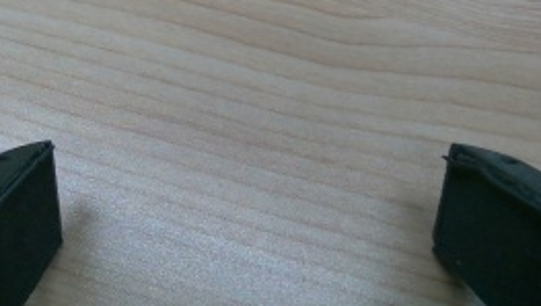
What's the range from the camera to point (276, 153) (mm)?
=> 116
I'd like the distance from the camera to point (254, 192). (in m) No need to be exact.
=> 0.11
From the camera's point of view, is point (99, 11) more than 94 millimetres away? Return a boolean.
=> True
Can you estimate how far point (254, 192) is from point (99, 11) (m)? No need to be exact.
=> 0.07
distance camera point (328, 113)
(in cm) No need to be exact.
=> 12
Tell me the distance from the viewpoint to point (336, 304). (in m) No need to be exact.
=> 0.10
